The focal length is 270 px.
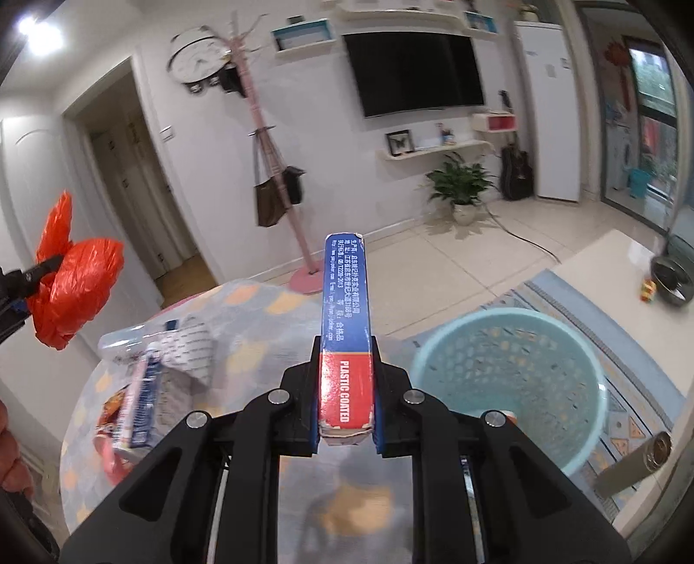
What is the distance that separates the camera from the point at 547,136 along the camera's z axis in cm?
153.8

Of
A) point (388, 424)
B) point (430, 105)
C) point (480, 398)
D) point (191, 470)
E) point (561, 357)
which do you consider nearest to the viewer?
point (191, 470)

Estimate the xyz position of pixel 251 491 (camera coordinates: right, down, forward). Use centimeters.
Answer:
(-2.2, 4.9, 4.5)

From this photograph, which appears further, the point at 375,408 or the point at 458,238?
the point at 458,238

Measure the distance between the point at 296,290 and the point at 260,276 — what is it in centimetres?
40.4

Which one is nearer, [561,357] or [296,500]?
[296,500]

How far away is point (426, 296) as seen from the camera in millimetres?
1371

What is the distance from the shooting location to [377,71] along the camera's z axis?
1311mm

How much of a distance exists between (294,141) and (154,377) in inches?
64.06

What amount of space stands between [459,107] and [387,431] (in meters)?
2.242

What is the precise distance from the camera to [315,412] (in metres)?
0.081

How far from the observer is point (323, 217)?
1812mm

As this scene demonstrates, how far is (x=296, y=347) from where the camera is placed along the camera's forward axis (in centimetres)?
27.8

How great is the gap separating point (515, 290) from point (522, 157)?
76.83 inches

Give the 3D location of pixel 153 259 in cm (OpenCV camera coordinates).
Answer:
(-238.4, -28.9, 265.7)

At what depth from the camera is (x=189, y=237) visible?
9.652 ft

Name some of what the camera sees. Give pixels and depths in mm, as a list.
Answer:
- blue-red card box [345,329]: 102 mm

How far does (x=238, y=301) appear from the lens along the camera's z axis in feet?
1.239
